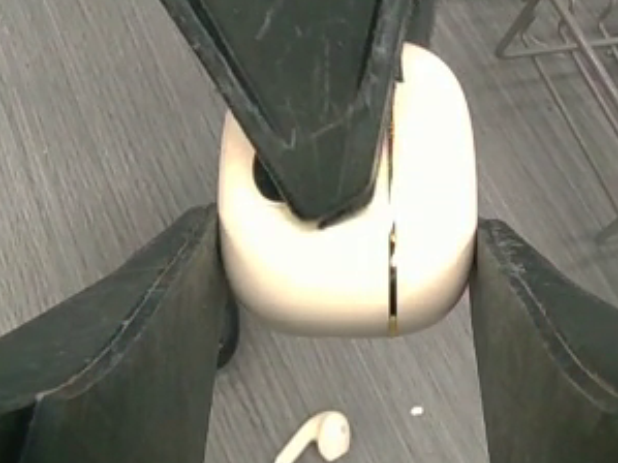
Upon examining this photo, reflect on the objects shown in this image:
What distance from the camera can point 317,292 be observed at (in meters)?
0.132

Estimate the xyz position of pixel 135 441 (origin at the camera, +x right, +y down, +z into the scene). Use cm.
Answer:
(-1.8, 2.2, 9.1)

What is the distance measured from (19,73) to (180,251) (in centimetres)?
27.8

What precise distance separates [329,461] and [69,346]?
25.3cm

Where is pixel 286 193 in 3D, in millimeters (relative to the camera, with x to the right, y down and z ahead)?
(-3, -6, 126)

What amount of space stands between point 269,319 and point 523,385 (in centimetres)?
5.3

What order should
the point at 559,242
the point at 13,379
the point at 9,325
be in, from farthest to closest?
the point at 559,242 → the point at 9,325 → the point at 13,379

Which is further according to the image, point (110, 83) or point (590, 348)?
point (110, 83)

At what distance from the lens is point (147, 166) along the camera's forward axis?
1.188ft

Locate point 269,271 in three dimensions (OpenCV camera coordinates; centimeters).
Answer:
(-0.6, 0.6, 13.3)

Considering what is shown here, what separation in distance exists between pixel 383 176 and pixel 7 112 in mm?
269

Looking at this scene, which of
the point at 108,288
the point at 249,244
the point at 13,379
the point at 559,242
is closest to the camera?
the point at 13,379

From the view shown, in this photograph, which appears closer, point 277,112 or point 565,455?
point 565,455

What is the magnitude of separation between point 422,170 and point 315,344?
0.727 feet

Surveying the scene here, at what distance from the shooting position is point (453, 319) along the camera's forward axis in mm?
369

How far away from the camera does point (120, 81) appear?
1.239 ft

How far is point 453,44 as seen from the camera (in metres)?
0.445

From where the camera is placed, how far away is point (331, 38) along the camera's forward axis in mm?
121

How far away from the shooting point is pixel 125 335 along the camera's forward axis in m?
0.090

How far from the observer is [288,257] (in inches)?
5.19

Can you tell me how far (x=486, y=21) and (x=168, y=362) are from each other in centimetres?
40.2

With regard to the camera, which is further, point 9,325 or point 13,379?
point 9,325

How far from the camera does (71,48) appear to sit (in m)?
0.378
